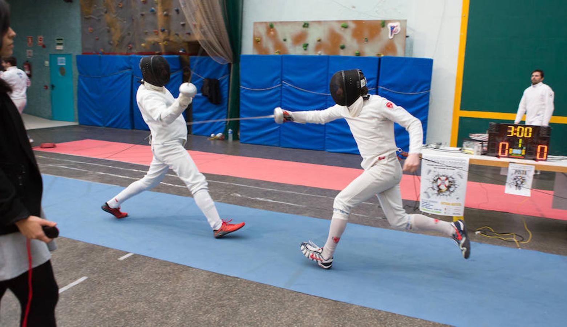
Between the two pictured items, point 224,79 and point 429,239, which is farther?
point 224,79

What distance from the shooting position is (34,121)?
1196 cm

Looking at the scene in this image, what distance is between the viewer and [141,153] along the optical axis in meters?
7.50

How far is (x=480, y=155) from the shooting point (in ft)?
13.6

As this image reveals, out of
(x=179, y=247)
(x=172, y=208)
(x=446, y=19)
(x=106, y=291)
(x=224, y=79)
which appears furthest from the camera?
(x=224, y=79)

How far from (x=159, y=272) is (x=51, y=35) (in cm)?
1193

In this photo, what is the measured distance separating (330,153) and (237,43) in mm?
3420

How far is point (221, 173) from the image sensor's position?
618 cm

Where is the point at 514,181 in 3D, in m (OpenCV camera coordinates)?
(2.09, 0.16, 3.88)

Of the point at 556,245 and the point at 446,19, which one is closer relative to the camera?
the point at 556,245

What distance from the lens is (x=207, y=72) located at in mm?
9883

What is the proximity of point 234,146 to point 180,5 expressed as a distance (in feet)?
12.0

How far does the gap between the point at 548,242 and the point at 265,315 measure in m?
2.76

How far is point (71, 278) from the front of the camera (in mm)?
2871

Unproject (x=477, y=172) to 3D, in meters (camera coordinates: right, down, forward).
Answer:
(3.04, 0.13, 6.71)

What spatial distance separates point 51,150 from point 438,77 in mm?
7237

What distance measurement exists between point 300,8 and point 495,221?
21.6ft

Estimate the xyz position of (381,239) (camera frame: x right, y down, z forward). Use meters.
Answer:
(0.85, 0.65, 3.70)

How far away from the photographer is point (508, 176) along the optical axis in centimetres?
391

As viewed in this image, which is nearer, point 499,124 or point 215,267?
point 215,267

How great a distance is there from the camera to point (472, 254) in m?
3.40

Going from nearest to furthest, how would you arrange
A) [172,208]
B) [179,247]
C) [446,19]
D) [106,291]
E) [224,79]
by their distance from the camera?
[106,291] → [179,247] → [172,208] → [446,19] → [224,79]

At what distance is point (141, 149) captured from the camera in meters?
7.98
